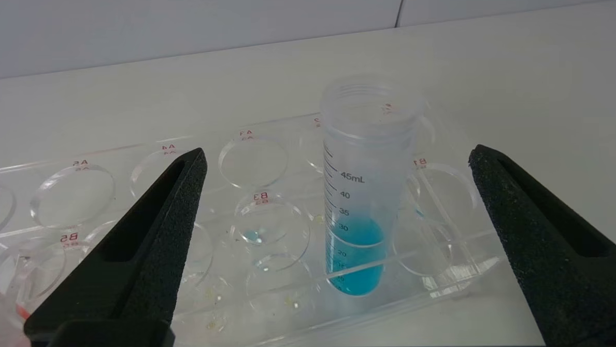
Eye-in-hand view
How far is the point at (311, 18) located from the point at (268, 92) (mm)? I get 94 millimeters.
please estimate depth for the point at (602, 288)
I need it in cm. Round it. I'd estimate 6 centimeters.
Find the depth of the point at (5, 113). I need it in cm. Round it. Roughly 26 centimeters.
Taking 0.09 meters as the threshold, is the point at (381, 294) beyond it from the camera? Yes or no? Yes.
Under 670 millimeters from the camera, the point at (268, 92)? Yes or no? Yes.
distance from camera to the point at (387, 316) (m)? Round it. 0.19 meters or so.
